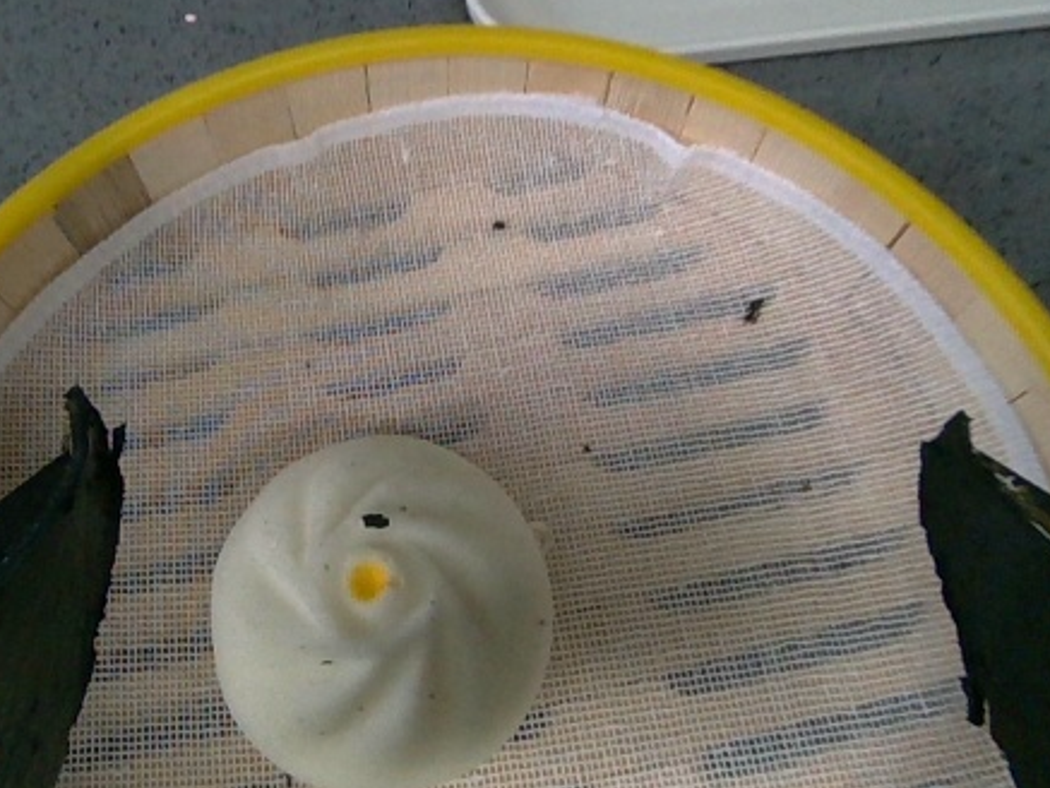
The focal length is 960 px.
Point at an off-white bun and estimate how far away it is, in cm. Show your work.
Position in the image: (383, 649)
Edge pixels: (212, 616), (551, 616)
Size in pixels = 551 - 212 = 339 px
Physical size ≈ 5.5 cm
Distance = focal length × physical size / size in pixels = 960 × 5.5 / 339 = 15.6 cm
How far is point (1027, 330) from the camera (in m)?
0.164
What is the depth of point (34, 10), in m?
0.289
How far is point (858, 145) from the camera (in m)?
0.184
